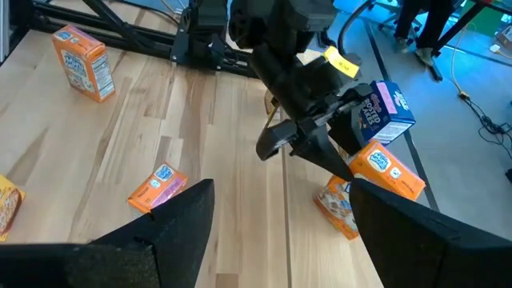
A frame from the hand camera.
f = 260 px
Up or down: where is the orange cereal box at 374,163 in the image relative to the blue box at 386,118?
down
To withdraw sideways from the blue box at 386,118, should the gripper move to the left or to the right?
left
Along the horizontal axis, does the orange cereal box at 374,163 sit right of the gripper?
yes
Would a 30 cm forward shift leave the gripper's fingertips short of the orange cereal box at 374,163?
no
